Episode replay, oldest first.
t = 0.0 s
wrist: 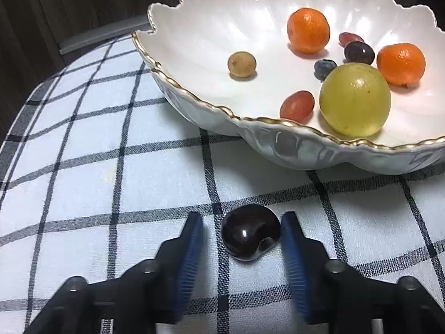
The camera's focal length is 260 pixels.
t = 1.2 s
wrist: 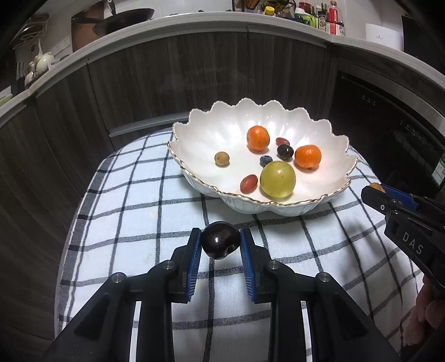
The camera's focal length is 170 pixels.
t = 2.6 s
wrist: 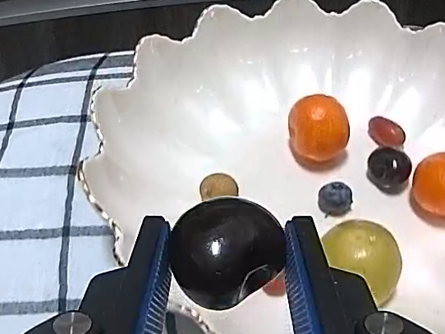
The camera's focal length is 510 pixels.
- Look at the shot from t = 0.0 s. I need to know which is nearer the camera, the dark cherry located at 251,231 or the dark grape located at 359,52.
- The dark cherry
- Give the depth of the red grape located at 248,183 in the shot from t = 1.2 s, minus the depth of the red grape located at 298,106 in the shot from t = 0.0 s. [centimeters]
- 6.3 cm
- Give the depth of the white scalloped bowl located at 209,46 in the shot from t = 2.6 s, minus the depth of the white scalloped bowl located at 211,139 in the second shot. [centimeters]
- 5.8 cm
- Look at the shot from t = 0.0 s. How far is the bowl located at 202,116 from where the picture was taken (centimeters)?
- Around 11.7 cm
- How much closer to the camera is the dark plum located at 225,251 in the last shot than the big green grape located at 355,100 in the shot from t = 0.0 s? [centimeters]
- 2.4 cm
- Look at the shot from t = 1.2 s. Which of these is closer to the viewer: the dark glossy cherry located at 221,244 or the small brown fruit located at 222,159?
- The dark glossy cherry
